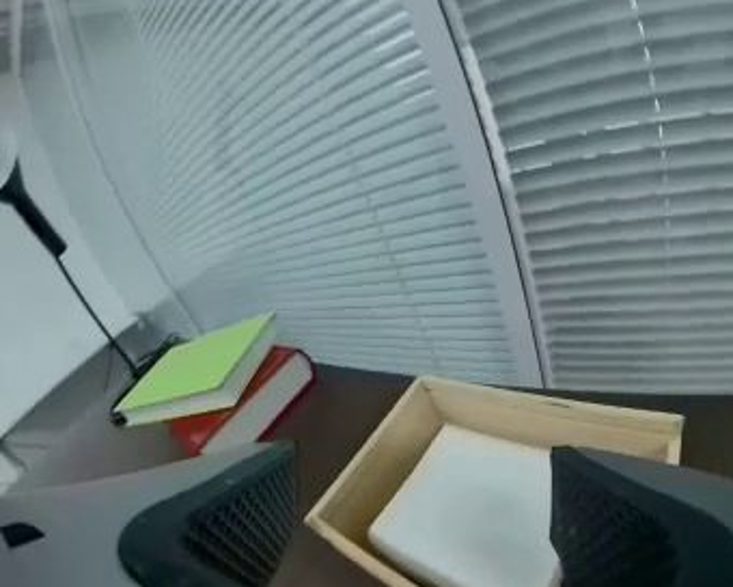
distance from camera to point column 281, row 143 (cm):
44.9
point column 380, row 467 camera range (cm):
19.1
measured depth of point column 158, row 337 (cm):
158.9
